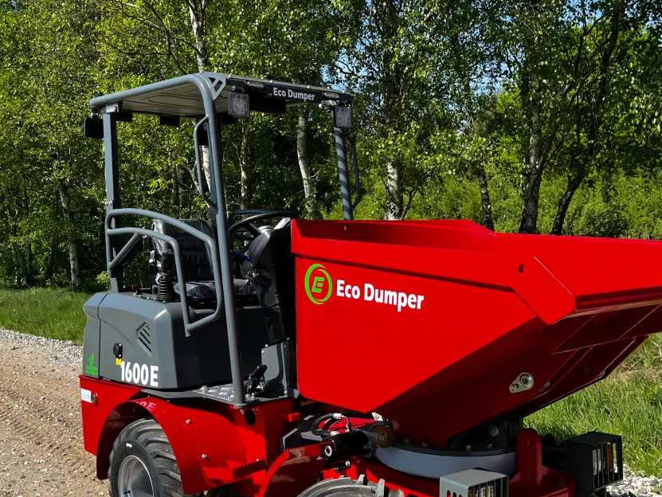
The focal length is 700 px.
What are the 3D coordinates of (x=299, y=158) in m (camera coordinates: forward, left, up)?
(13.88, 0.64, 1.76)

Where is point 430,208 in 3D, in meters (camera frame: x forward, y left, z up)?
(20.52, -2.84, 1.14)

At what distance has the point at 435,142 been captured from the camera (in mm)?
10969

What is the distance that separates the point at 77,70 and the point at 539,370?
51.9 feet

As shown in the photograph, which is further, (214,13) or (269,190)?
(269,190)

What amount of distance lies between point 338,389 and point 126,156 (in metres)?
13.0

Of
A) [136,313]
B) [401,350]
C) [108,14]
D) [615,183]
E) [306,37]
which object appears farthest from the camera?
[615,183]

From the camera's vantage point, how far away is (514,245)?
3.75 meters

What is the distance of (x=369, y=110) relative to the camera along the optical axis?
499 inches

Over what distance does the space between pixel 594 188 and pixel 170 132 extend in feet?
49.6

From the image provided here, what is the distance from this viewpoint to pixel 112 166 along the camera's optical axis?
15.5ft

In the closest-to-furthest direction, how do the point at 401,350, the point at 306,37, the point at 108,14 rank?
the point at 401,350, the point at 306,37, the point at 108,14

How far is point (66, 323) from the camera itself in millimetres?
12923

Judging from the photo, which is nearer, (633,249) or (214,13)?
(633,249)

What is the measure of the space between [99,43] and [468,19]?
27.0 ft

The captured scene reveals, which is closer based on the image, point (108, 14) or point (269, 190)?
point (108, 14)

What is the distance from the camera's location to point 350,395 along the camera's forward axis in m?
3.19

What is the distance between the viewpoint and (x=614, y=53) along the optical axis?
13194 mm

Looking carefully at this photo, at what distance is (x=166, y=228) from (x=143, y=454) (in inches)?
53.8

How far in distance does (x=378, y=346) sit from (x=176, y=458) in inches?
60.7

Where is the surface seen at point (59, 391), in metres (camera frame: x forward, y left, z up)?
(8.28, 3.30, -1.73)

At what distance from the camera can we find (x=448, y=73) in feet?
38.2

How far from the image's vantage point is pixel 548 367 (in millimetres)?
2842
